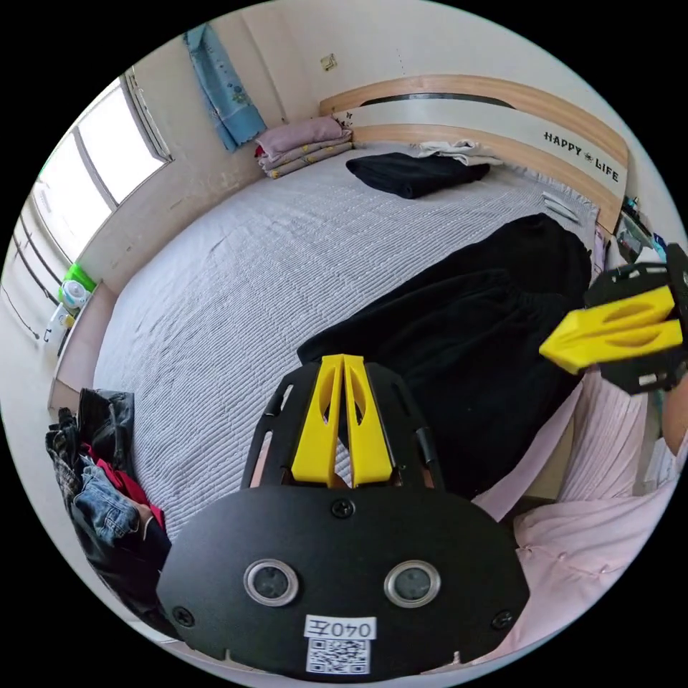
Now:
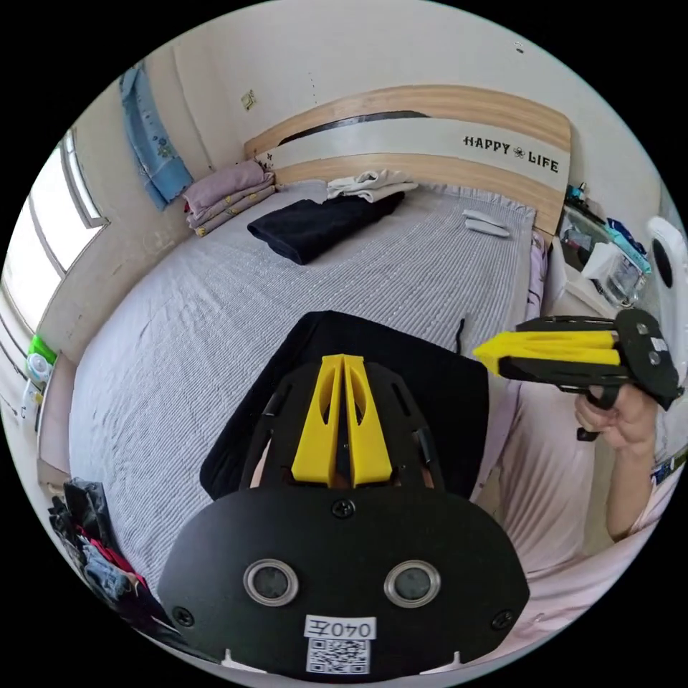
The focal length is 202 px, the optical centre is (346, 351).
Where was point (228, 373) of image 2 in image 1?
[349, 264]
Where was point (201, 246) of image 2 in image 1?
[278, 185]
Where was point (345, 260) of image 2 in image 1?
[450, 202]
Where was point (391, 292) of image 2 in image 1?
hidden
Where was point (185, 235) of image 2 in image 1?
[252, 179]
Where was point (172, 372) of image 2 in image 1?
[266, 267]
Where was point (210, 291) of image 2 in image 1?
[305, 211]
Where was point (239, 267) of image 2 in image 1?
[336, 196]
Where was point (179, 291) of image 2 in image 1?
[261, 214]
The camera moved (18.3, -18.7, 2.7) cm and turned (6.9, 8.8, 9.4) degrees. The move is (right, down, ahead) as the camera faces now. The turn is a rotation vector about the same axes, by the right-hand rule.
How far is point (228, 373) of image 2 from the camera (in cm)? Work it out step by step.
Same point in image 1: (349, 264)
Lens distortion: too large to triangulate
Estimated depth: about 41.5 cm
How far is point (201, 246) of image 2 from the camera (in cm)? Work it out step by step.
Same point in image 1: (278, 185)
Lens distortion: too large to triangulate
Estimated depth: about 104.0 cm
